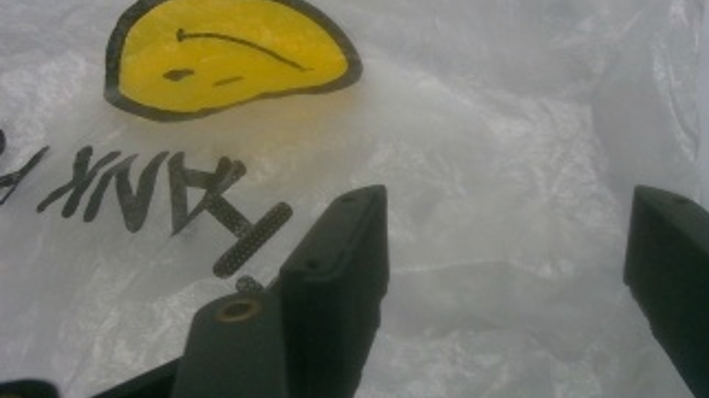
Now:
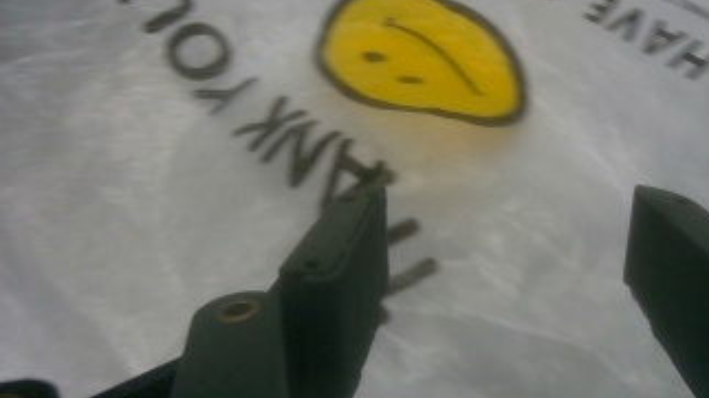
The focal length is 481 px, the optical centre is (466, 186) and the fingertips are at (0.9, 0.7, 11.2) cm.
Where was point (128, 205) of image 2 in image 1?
out of view
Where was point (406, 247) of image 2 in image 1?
[284, 232]
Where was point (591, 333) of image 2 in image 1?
[494, 244]
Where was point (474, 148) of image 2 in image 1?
[320, 116]
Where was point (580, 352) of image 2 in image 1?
[491, 266]
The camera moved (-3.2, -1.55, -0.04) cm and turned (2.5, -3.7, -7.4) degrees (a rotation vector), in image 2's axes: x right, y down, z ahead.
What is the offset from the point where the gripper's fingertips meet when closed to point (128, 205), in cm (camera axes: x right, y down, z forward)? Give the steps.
In image 1: out of view, so can't triangulate
Depth by eye ≈ 19.1 cm
Right of the camera ≈ -13.6 cm
Down from the camera ≈ 0.8 cm
From the fingertips = (right, down, depth) − fingertips = (-13.6, 0.8, 19.1) − (0.9, 0.7, 11.2) = (-14.5, 0.1, 7.9) cm
Between the fingers? no
